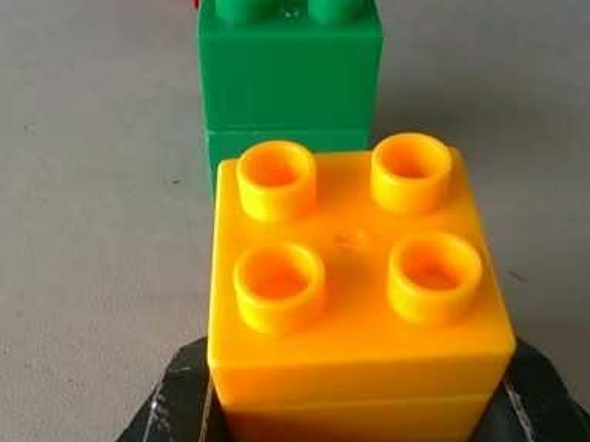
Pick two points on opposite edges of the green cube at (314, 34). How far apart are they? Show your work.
Real size ~ 3.1 cm
Opposite edges: (197, 34), (381, 34)
Size in pixels = 381 - 197 = 184 px
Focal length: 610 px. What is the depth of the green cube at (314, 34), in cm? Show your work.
Distance = focal length * real size / size in pixels = 610 * 3.1 / 184 = 10.3 cm
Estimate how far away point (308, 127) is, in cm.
11.6
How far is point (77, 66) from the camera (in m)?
0.161
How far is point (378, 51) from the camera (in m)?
0.102
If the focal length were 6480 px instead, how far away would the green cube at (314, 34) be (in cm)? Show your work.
Distance = focal length * real size / size in pixels = 6480 * 3.1 / 184 = 109.2 cm
